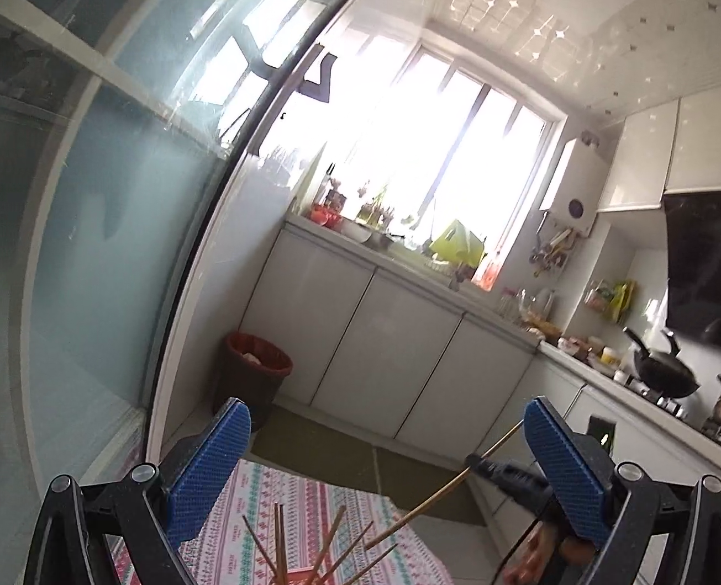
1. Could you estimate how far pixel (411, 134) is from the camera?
approx. 184 centimeters
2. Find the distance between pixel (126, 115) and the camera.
approx. 16 centimeters
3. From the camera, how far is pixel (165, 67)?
approx. 17 centimeters
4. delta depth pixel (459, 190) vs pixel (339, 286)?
approx. 60 centimeters
